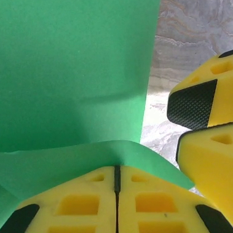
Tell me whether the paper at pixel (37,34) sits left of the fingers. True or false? true
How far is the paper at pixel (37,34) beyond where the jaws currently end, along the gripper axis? 1.1 cm
